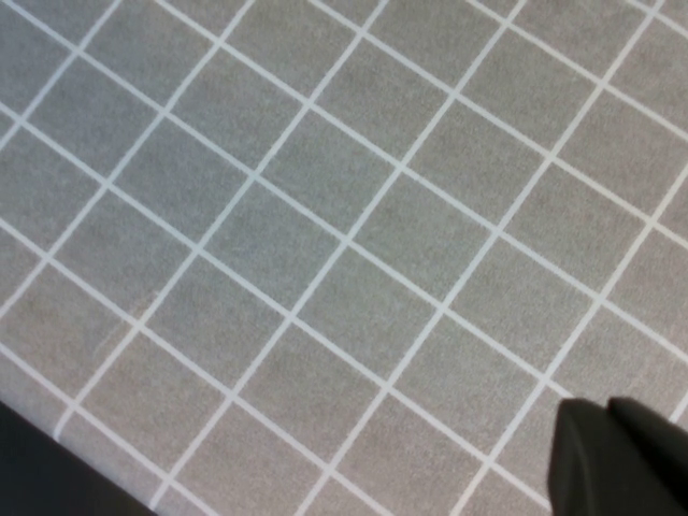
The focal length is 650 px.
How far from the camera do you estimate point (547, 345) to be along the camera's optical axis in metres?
0.268

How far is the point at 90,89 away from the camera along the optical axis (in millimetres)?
289

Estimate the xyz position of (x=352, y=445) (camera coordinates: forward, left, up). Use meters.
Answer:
(0.262, -0.004, -0.070)

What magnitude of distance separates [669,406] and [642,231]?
72mm

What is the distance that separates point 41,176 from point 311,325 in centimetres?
13.3

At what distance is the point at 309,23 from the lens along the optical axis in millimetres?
292

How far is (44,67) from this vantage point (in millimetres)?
291

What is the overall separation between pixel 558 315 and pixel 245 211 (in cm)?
13.8

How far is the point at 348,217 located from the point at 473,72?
0.278ft

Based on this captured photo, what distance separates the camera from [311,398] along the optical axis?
26.6cm

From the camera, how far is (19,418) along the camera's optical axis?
265 mm

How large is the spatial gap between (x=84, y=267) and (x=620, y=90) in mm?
242

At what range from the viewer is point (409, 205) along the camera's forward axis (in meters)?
0.279

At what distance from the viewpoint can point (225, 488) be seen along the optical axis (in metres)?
0.260

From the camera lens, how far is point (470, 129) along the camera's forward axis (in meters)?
0.284

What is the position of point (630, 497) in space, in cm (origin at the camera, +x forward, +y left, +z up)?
(8.5, -3.7, -2.9)

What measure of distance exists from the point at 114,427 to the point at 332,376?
90 millimetres

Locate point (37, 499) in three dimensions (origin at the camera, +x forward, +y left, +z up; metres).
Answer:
(0.257, 0.119, -0.089)
